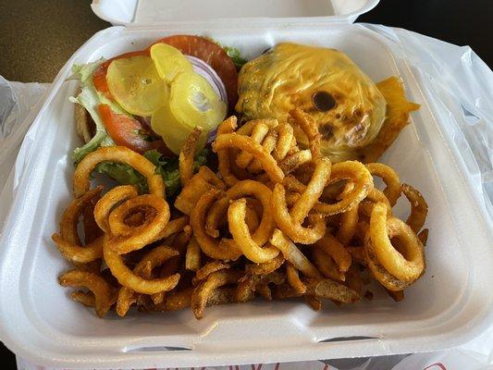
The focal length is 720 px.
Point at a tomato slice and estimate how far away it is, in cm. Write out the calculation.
Location: (209, 58)
Edges: (174, 35), (237, 84)
Size in pixels = sqrt((237 - 174)**2 + (84 - 35)**2) = 80 px
Actual size ~ 5.0 cm
Depth = focal length * actual size / size in pixels = 720 * 5.0 / 80 = 45.0 cm
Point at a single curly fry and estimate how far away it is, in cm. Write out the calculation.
Location: (388, 251)
Edges: (373, 209), (416, 277)
Size in pixels = sqrt((416 - 373)**2 + (277 - 209)**2) = 80 px
Actual size ~ 3.8 cm
Depth = focal length * actual size / size in pixels = 720 * 3.8 / 80 = 34.2 cm
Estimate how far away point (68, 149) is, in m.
0.404
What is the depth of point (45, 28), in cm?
56.6
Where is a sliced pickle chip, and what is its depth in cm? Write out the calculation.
Location: (137, 85)
Edges: (113, 61), (158, 107)
Size in pixels = sqrt((158 - 113)**2 + (107 - 61)**2) = 64 px
Actual size ~ 3.7 cm
Depth = focal length * actual size / size in pixels = 720 * 3.7 / 64 = 41.6 cm
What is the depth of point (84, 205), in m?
0.377
